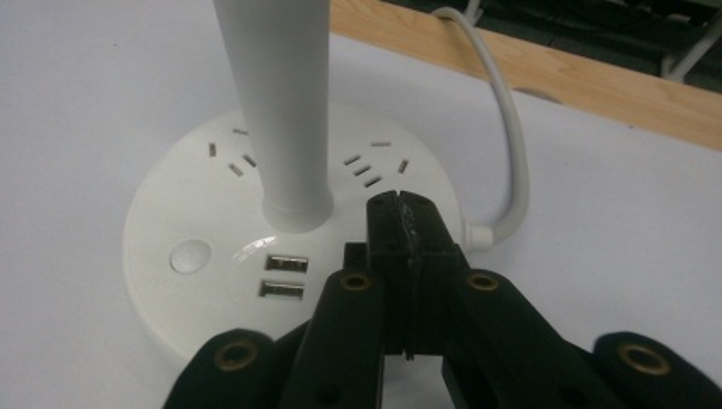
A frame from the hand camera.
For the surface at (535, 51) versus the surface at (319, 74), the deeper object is the surface at (535, 51).
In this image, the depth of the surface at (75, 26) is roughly twenty-three centimetres.
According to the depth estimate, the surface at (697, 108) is twenty-six centimetres from the camera.
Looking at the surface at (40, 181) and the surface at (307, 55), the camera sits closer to the surface at (307, 55).
